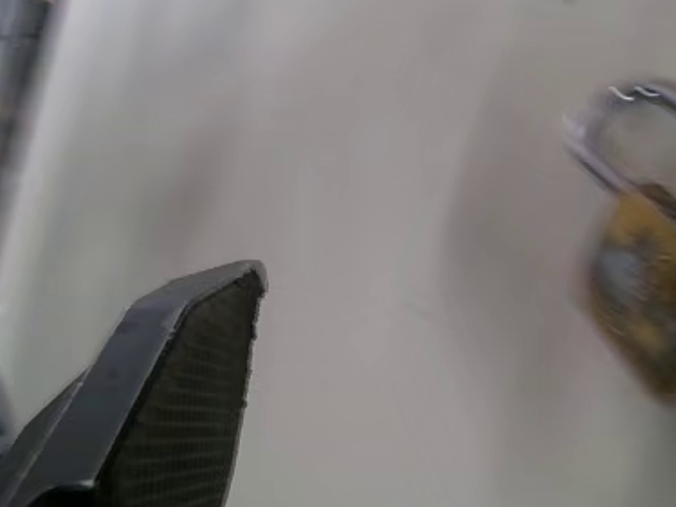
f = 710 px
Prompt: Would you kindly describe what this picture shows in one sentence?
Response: A blurry brass padlock with a silver shackle lies on a pale surface at the right, with a dark gripper finger at the lower left.

Prompt: Which is the more distant of the brass padlock @ <651, 289> and the surface at <455, 331>?
Response: The surface at <455, 331>.

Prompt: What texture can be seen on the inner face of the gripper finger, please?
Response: Fine parallel ridges

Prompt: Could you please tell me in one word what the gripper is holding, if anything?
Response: Nothing

